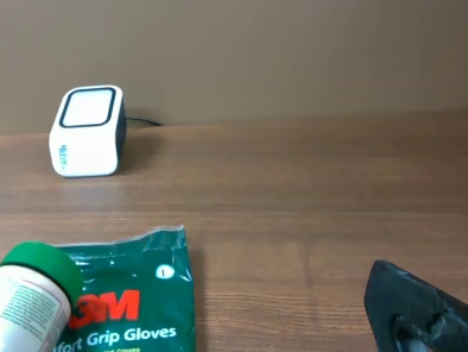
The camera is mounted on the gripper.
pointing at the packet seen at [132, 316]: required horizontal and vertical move left by 3.7 cm, then down by 17.1 cm
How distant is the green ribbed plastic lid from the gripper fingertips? 22.0 cm
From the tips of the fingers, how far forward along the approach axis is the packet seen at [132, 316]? 13.4 cm
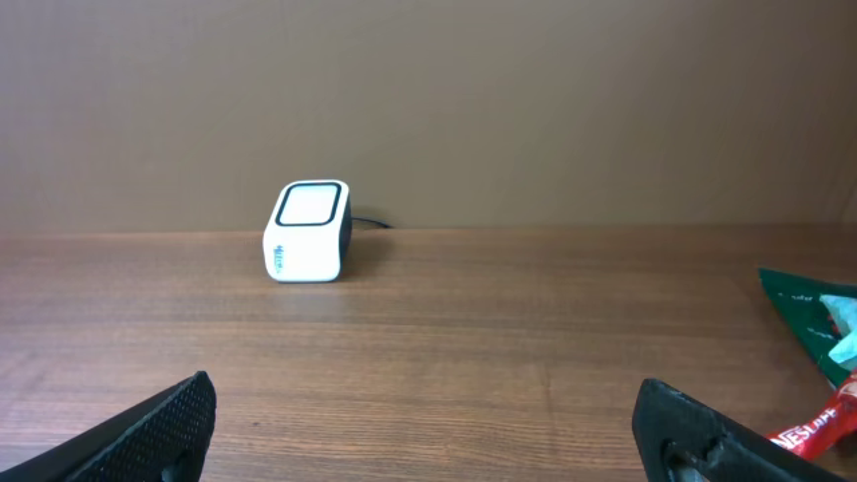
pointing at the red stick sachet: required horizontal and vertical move right by 24.2 cm, then down by 15.8 cm
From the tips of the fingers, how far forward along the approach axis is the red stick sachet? 12.6 cm
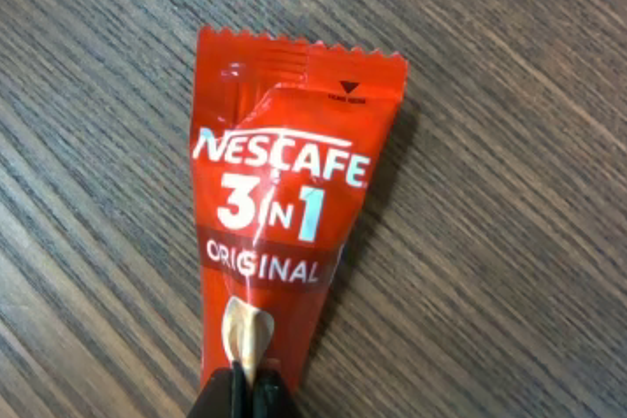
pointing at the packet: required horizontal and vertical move right by 0.9 cm, then up by 4.4 cm
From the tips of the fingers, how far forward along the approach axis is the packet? 2.3 cm
